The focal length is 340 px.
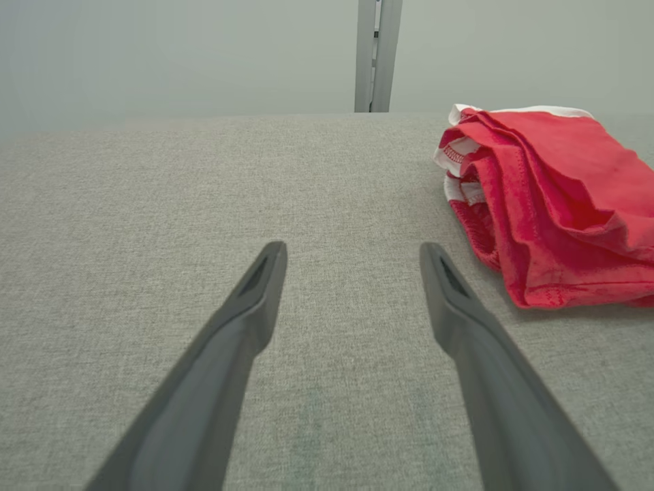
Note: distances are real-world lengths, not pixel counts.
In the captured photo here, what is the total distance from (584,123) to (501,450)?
0.895 feet

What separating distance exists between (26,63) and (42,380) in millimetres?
659

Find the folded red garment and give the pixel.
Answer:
(575, 198)

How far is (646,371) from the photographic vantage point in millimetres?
156

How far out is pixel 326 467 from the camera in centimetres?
13.5

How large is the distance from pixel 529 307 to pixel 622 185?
10.1 cm

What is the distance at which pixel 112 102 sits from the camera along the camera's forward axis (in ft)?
2.01

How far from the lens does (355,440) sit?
141 mm

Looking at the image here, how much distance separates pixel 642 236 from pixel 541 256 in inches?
1.88

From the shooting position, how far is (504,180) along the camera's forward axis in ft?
0.56

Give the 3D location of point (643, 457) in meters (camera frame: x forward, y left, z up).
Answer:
(0.133, -0.138, -0.093)

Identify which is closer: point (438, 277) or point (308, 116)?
point (438, 277)

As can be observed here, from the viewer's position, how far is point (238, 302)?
8.3 centimetres

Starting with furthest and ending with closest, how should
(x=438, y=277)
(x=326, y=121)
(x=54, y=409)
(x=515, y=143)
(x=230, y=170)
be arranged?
(x=326, y=121) > (x=230, y=170) > (x=515, y=143) > (x=54, y=409) > (x=438, y=277)

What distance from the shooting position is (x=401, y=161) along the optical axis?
0.949 ft

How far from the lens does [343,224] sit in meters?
0.23

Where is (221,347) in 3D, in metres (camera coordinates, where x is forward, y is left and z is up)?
(0.072, 0.022, -0.021)

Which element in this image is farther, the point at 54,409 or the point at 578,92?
the point at 578,92
